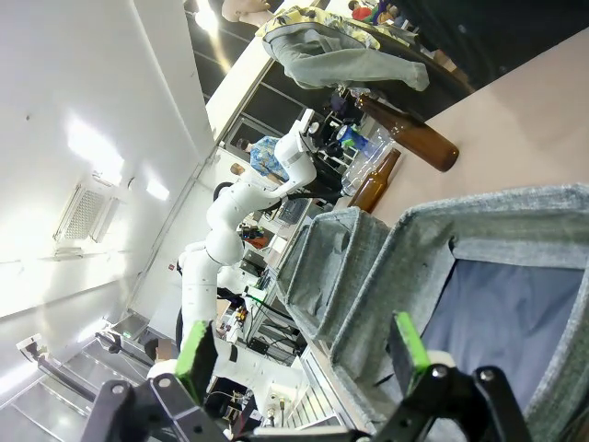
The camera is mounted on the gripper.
depth of the point at 56,415	2.36 m
depth of the point at 227,65	5.05 m
depth of the point at 532,327	0.22 m
depth of the point at 97,24	1.65 m
depth of the point at 417,211	0.37 m
depth of the point at 490,373	0.09 m
true distance the point at 97,24 to the point at 227,65	3.67 m
